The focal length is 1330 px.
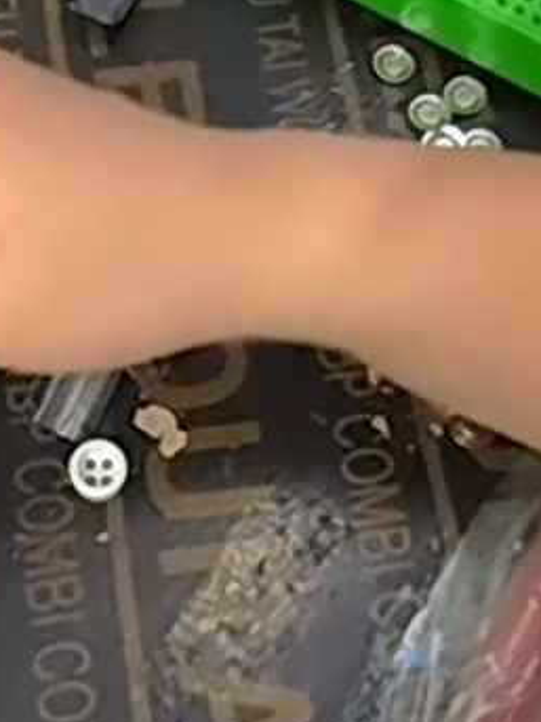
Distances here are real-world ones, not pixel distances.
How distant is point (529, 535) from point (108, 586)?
12.6 centimetres

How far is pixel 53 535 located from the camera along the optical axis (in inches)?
15.90

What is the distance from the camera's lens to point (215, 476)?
16.38 inches

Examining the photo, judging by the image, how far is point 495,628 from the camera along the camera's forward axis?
1.321 feet

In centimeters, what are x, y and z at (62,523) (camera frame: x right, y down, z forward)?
(-6.3, 4.8, 40.5)

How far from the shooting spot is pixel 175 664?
1.304 feet

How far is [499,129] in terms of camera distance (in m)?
0.459

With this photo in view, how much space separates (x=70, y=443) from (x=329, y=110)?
143 mm

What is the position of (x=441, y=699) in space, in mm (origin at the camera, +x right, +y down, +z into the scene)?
(48, 95, 397)

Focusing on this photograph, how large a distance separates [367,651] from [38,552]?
10.0cm

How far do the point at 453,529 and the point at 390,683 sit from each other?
0.049 metres

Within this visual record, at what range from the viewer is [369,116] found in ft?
1.483

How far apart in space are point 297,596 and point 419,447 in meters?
0.059

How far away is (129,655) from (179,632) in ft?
0.052

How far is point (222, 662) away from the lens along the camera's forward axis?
398 millimetres

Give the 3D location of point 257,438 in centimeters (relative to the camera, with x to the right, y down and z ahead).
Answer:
(-0.4, 2.4, 42.0)

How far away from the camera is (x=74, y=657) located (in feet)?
1.296

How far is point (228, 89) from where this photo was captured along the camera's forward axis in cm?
45.5
